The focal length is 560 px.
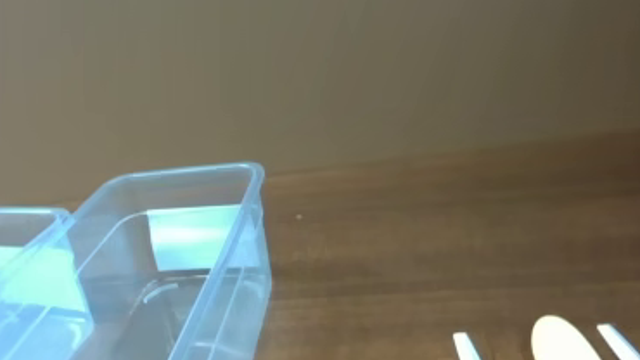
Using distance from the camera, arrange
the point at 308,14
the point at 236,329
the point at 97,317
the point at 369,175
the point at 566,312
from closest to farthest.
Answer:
the point at 236,329
the point at 566,312
the point at 97,317
the point at 308,14
the point at 369,175

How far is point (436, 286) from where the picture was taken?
0.42 meters

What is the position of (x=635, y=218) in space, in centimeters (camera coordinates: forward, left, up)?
(46.4, -24.7, -3.1)

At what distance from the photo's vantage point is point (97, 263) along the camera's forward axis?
1.337 ft

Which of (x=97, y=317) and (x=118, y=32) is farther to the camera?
(x=118, y=32)

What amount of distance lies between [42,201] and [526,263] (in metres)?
0.54

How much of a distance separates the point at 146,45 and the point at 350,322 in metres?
0.36

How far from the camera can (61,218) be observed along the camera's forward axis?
390 mm

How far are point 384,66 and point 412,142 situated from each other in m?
0.09

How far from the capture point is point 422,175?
587 millimetres

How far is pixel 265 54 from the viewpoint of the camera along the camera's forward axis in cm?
57.8

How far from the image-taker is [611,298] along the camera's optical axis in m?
0.38

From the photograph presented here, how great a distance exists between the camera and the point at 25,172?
0.64 meters

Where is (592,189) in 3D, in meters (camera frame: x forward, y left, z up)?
(0.516, -0.238, -0.009)

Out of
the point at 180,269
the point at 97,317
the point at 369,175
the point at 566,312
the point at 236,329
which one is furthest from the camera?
the point at 369,175

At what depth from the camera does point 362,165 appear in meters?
0.63

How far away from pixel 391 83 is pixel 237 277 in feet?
1.07

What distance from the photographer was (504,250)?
0.45 metres

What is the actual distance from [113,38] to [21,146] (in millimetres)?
180

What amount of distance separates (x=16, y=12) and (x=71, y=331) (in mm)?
354

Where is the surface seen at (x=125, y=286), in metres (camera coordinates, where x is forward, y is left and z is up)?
(0.441, 0.158, -0.087)

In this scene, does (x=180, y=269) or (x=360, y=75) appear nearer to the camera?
(x=180, y=269)

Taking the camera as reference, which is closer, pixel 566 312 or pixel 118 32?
pixel 566 312
